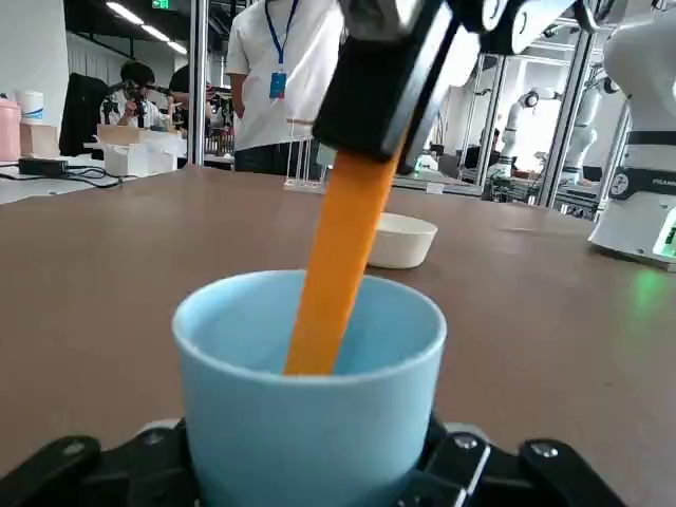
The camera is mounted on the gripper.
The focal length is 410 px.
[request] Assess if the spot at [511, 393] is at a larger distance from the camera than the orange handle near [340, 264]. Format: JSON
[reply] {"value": true}
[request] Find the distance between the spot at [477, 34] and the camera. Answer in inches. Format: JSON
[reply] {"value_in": 4.6}
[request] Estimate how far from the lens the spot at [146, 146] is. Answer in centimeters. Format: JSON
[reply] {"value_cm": 108.7}
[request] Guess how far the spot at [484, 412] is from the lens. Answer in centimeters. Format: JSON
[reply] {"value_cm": 22.5}
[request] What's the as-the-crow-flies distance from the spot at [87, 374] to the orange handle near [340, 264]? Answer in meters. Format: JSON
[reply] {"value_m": 0.181}
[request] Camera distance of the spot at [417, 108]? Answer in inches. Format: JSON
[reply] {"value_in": 4.2}
